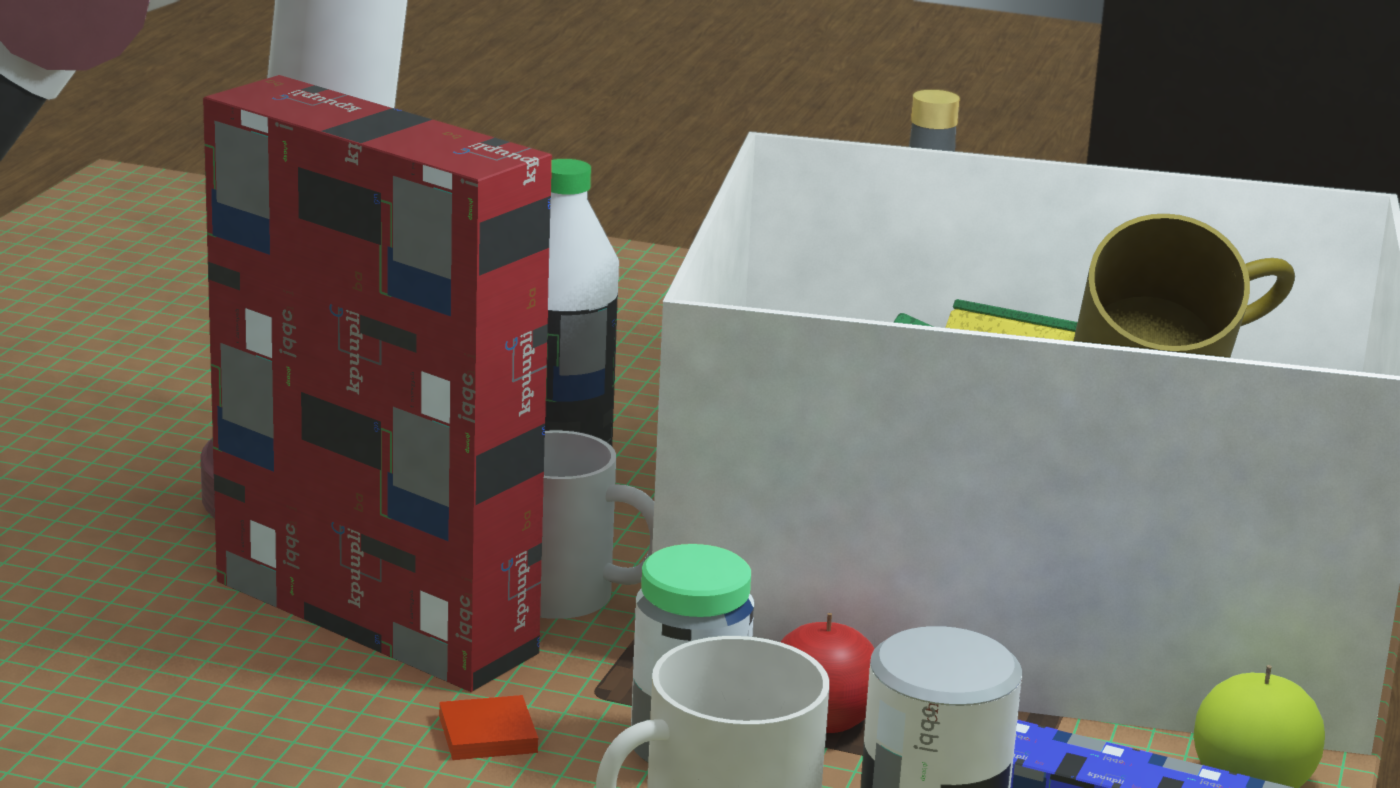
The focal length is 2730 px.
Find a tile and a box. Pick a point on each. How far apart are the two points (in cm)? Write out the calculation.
Tile: at (488, 727), depth ≈ 144.8 cm
Box: at (379, 373), depth ≈ 146.6 cm
Gap in the image plane ≈ 19.7 cm
Depth gap = 146.6 − 144.8 = 1.8 cm
Total distance = √(gap in the image plane² + depth gap²) = √(19.7² + 1.8²) = 19.8 cm
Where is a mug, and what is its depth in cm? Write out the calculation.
Pixel: (1174, 288)
Edge pixels: (1088, 274), (1287, 295)
Size in the image = √((1287 − 1088)² + (295 − 274)²) = 200 px
Physical size ≈ 11.3 cm
Distance = focal length × physical size / size in the image = 2730 × 11.3 / 200 = 154.2 cm
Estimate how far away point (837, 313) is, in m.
1.753
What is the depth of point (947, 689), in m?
1.304
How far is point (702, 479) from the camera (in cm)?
148.5
